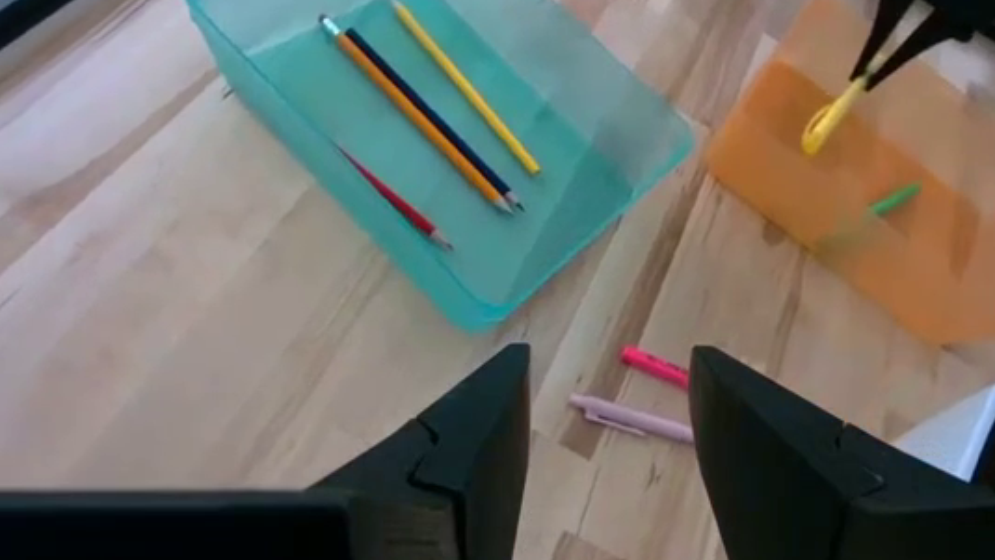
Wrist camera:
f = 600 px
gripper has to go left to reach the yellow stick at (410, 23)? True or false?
True.
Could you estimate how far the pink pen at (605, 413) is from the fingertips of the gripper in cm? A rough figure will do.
26
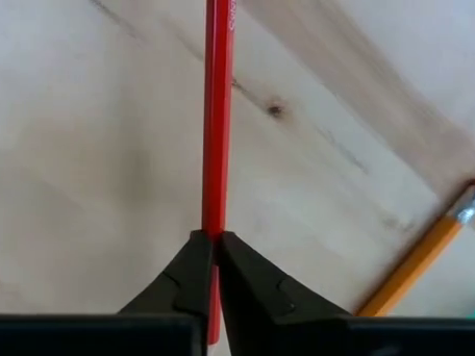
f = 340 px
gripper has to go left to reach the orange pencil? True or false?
False.
